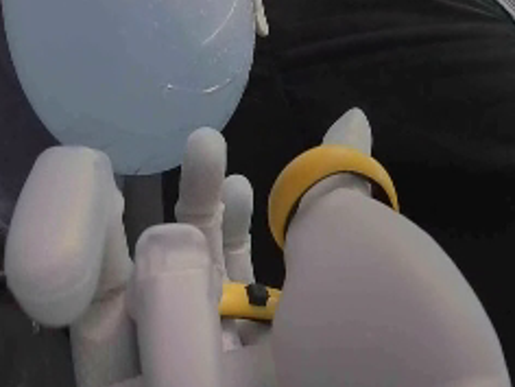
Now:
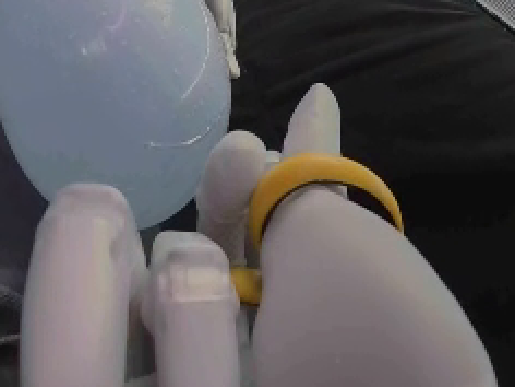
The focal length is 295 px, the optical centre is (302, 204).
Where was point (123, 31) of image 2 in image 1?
out of view
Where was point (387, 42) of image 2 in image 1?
[408, 27]
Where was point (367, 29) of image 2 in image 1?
[389, 10]
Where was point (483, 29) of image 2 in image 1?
[505, 35]
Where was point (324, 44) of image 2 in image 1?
[344, 16]
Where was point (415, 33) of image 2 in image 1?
[437, 24]
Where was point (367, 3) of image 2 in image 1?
out of view
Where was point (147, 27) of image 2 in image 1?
out of view
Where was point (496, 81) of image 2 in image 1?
[512, 90]
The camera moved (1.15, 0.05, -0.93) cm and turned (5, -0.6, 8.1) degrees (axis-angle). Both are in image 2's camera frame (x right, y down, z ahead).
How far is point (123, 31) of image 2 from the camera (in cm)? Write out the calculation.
Same point in image 1: out of view, so can't triangulate
Estimated depth ≈ 13.7 cm
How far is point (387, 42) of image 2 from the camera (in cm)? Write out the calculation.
Same point in image 1: (408, 27)
Lens distortion: too large to triangulate
Estimated depth ≈ 126.6 cm
